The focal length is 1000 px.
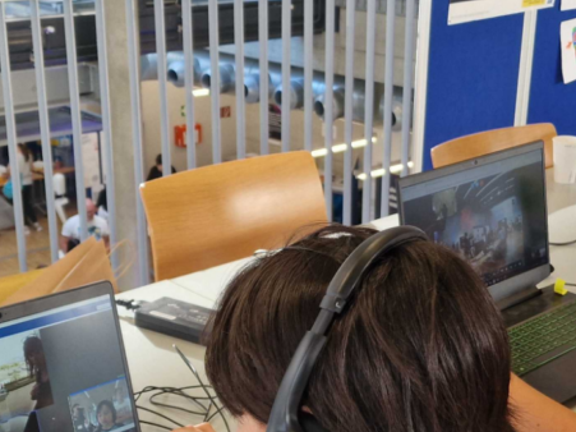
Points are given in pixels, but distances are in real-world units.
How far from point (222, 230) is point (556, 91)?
2.70 meters

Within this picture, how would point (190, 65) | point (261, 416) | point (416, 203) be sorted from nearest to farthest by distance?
point (261, 416), point (416, 203), point (190, 65)

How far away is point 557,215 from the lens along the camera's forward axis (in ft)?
8.77

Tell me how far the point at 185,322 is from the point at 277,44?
555 centimetres

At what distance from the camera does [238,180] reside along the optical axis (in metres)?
2.57

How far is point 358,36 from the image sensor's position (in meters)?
6.75

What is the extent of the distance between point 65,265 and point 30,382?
633mm

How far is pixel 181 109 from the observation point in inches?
277

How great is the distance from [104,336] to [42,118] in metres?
2.36

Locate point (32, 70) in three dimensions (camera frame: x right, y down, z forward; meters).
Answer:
(-1.62, -0.91, 6.31)

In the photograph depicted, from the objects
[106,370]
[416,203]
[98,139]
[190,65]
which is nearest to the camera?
[106,370]

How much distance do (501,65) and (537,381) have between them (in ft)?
9.99

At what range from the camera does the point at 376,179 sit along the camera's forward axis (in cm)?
593

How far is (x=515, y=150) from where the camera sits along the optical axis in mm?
1984

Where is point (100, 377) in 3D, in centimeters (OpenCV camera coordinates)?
(-26, 22, 134)

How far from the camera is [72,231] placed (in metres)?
4.94

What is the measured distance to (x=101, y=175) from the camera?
7.15m

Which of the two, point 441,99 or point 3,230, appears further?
point 3,230

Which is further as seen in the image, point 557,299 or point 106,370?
point 557,299

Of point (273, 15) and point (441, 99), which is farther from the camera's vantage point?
point (273, 15)

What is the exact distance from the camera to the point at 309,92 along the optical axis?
13.8 feet

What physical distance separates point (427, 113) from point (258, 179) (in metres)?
1.86

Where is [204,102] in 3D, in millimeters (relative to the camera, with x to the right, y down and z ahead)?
(-571, -768, 6879)
